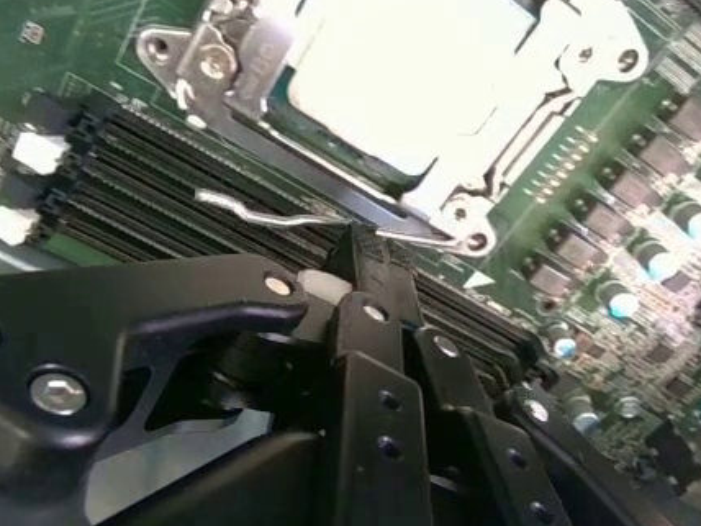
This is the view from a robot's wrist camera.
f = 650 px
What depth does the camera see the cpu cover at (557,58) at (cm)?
15.2 centimeters
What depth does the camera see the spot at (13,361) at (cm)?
6.8 centimeters
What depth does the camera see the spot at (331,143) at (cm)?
15.8 centimeters
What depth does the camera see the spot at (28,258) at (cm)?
16.6 centimeters
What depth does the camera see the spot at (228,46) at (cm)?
14.3 centimeters
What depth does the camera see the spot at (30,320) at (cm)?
7.5 centimeters
